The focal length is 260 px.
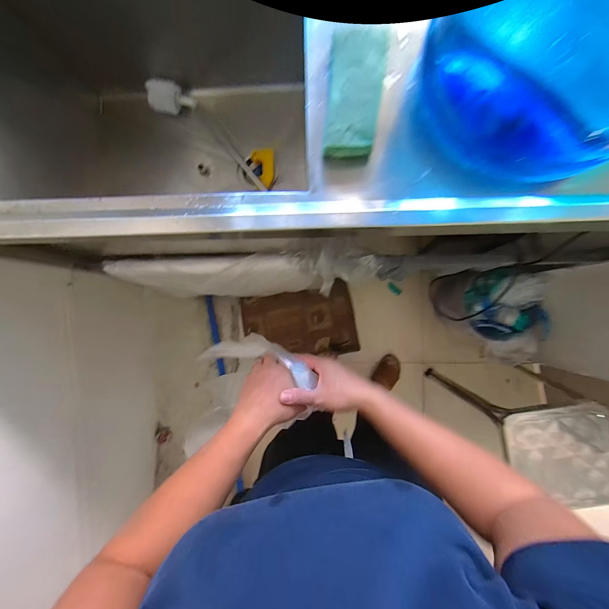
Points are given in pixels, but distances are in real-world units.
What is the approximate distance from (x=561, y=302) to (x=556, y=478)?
22.60 inches

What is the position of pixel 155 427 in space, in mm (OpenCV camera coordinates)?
(-590, 485, 1044)

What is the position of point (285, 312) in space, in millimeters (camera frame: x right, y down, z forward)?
(-88, 35, 1227)

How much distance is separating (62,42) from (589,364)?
179.5 cm

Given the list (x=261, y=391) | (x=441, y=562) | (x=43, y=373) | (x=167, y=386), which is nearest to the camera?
(x=441, y=562)

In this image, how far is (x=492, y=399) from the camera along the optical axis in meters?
1.11

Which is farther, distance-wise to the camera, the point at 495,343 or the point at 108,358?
the point at 495,343

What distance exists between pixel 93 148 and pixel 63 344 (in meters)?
0.56

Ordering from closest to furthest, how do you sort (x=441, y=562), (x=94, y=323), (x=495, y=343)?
1. (x=441, y=562)
2. (x=94, y=323)
3. (x=495, y=343)

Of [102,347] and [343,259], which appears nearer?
[343,259]

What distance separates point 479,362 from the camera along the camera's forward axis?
1.12 meters

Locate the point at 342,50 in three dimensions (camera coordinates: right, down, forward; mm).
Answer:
(45, -300, 312)

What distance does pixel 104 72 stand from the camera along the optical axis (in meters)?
0.70

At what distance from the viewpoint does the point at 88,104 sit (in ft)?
2.36

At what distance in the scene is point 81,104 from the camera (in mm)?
710

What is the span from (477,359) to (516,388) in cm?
21.2

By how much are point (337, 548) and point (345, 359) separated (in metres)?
1.04

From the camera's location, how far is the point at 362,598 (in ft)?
0.50

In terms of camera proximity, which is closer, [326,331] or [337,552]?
[337,552]

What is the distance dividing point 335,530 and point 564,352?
1.24m

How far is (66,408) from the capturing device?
2.323ft

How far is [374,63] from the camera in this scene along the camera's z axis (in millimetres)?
319

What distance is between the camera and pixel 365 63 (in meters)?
0.32
